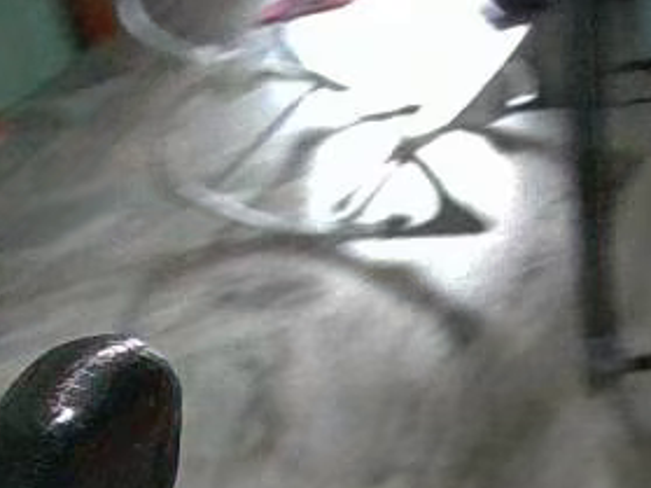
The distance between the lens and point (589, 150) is 1.059 m.
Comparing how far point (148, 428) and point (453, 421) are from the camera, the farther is point (453, 421).
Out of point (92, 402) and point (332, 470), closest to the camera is point (92, 402).
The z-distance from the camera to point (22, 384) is 0.091 m.
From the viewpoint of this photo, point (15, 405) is 0.086 m away.
